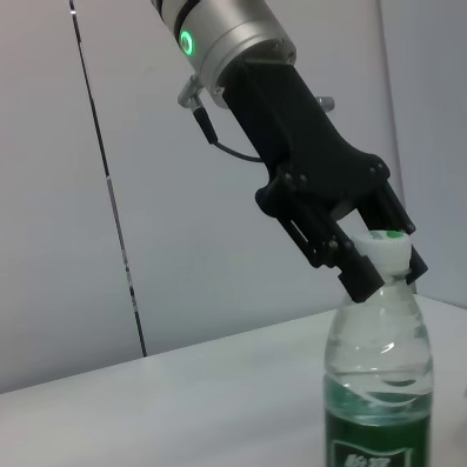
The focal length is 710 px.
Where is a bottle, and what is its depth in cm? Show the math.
Location: (379, 359)
Edges: (325, 397), (432, 397)
Size in pixels = 432 − 325 = 107 px
Real size ≈ 5.8 cm
Depth = focal length × real size / size in pixels = 710 × 5.8 / 107 = 38.5 cm
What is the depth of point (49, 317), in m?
0.823
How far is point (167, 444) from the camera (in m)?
0.598
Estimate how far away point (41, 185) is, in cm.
79.3
